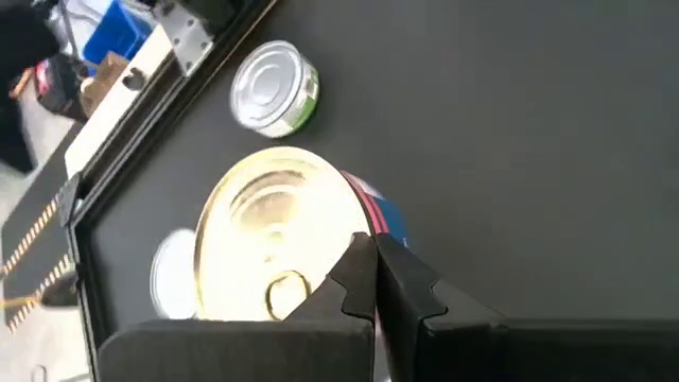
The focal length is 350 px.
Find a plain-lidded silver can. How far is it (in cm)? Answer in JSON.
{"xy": [277, 85], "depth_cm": 31.2}
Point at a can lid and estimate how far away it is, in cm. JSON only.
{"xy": [173, 284], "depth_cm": 32.0}
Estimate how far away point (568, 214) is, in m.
0.205
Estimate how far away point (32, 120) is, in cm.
294.6
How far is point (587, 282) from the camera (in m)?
0.194
